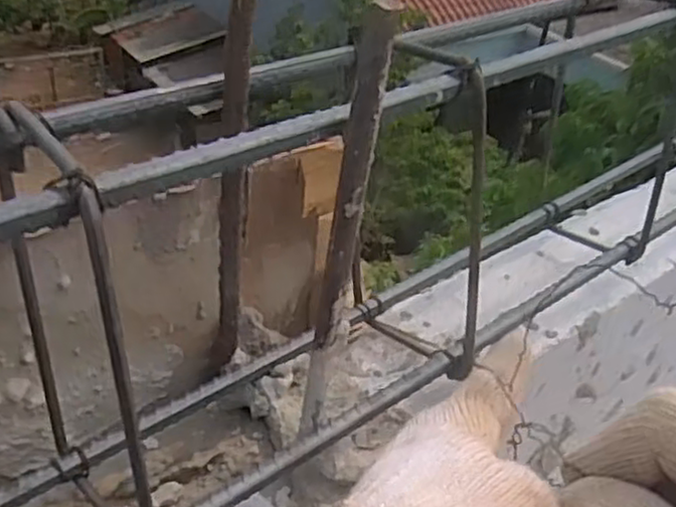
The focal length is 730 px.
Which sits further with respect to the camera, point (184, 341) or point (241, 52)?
point (184, 341)

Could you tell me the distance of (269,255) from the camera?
1.139 feet

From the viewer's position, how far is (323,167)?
1.119ft

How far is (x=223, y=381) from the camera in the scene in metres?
0.312

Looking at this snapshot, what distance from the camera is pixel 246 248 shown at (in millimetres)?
334

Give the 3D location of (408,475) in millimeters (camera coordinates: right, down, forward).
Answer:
(23, 73, 239)

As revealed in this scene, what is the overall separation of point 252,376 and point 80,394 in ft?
0.243

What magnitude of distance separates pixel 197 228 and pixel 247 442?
3.84 inches

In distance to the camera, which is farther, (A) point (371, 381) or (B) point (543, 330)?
(B) point (543, 330)

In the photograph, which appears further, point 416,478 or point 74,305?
point 74,305

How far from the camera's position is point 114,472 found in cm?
31.1

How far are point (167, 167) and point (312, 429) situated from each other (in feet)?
0.444

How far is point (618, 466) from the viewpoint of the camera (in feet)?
0.843

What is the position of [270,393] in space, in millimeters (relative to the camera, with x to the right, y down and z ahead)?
(-30, 63, 325)

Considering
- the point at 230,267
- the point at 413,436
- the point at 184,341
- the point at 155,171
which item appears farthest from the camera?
the point at 184,341

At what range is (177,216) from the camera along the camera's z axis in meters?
0.302

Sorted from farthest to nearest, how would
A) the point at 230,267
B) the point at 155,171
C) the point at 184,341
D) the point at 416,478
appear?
the point at 184,341, the point at 230,267, the point at 416,478, the point at 155,171

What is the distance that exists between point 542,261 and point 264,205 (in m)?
0.201

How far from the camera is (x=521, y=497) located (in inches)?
9.45

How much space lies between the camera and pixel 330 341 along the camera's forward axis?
0.265 meters

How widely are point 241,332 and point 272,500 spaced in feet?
0.259

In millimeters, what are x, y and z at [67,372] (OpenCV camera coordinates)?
(-112, 50, 303)

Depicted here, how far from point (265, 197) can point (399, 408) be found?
4.49 inches
